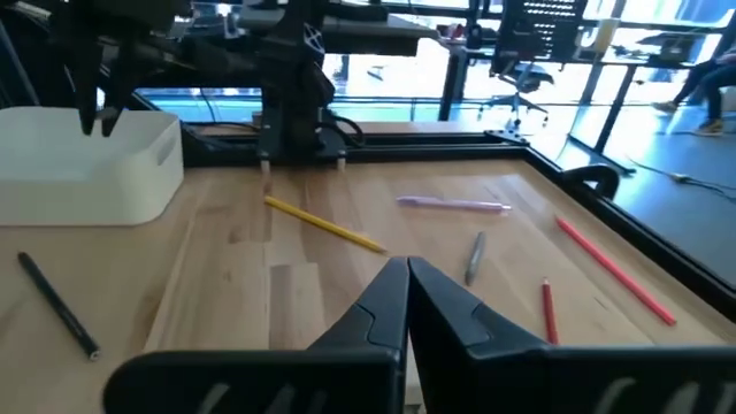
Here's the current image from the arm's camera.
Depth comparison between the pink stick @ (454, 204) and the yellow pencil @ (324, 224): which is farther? the pink stick
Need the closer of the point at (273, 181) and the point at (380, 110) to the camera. the point at (273, 181)
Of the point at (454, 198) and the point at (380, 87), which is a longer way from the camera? the point at (380, 87)
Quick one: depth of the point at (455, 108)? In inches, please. around 139.4 inches
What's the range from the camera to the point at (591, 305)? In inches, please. around 13.5 inches
